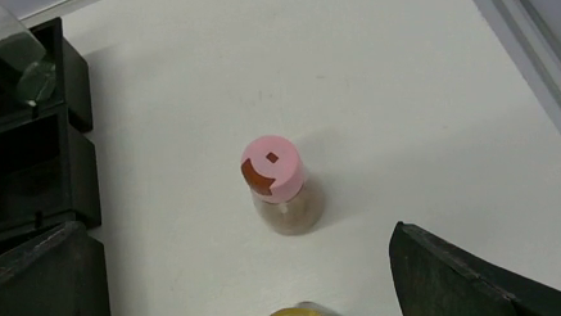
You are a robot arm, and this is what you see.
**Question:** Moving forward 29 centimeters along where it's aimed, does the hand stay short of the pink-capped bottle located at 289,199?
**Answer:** no

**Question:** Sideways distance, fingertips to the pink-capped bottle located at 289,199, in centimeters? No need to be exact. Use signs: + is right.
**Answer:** +4

